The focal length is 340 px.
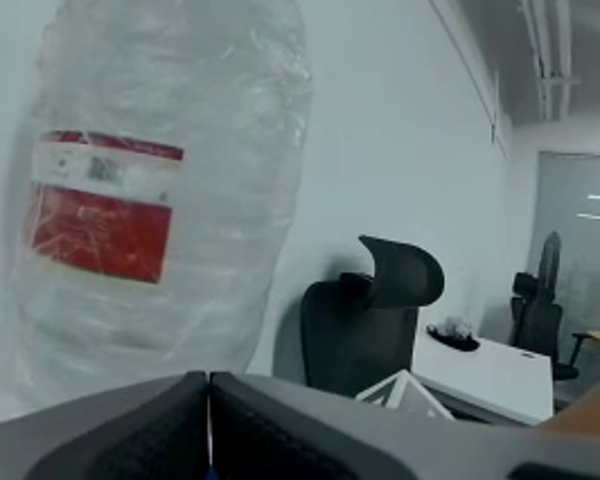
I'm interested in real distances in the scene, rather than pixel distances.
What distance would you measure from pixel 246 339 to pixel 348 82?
0.714m

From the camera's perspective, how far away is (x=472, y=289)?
7.444 ft

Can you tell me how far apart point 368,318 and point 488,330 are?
2.829m

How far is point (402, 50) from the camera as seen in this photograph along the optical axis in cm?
103.8

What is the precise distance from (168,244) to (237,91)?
0.118m

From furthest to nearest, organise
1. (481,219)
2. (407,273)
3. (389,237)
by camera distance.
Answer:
(481,219), (389,237), (407,273)

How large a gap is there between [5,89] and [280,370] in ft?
2.409

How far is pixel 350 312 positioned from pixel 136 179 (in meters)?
0.665

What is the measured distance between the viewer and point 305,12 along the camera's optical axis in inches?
25.35

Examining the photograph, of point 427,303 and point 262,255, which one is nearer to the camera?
point 262,255

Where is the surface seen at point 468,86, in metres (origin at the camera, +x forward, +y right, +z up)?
(1.728, 0.937, 0.789)

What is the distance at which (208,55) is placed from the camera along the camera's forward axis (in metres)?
0.203

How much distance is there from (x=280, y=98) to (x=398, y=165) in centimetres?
89.9

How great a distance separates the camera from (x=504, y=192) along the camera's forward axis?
2.966 m

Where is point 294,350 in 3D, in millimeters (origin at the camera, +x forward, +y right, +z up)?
(780, -7, -254)

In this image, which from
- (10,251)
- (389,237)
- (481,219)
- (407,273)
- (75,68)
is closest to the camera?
(75,68)

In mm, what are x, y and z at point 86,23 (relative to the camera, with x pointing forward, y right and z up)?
(172, -138, 150)

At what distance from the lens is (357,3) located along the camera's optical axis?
0.802m

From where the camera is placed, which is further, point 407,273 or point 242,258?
point 407,273

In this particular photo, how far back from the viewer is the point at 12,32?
0.824 ft

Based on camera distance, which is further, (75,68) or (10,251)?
(10,251)

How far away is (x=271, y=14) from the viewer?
22.8 cm

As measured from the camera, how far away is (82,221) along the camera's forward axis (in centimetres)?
19.2
